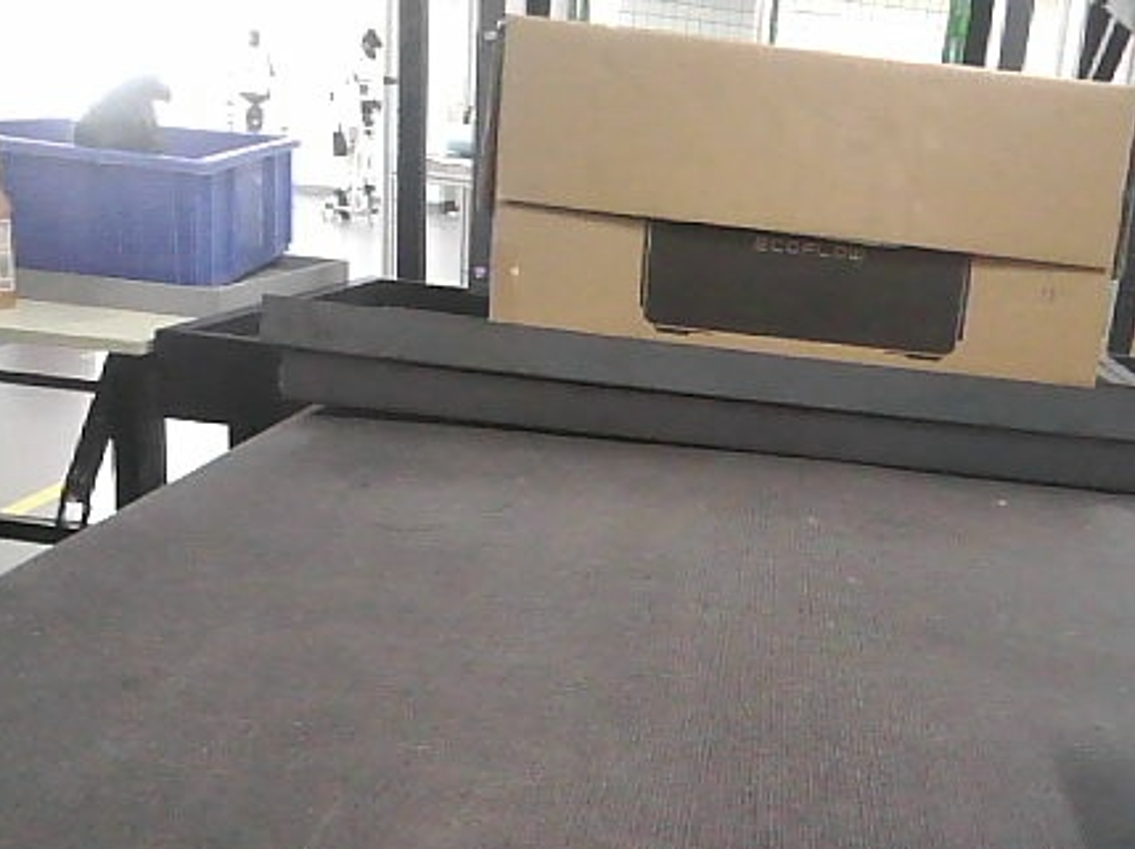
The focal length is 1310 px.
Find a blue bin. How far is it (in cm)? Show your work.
Position in the image: (194, 212)
Endpoints: (114, 276), (123, 152)
Size in the image = sqrt((123 - 114)**2 + (276 - 152)**2) = 124 px
True size ~ 13.6 cm
Distance from the camera = focal length * true size / size in the image = 1310 * 13.6 / 124 = 143.7 cm
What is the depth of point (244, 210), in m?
1.64
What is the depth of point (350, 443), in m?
0.91
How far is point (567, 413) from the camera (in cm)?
97.3
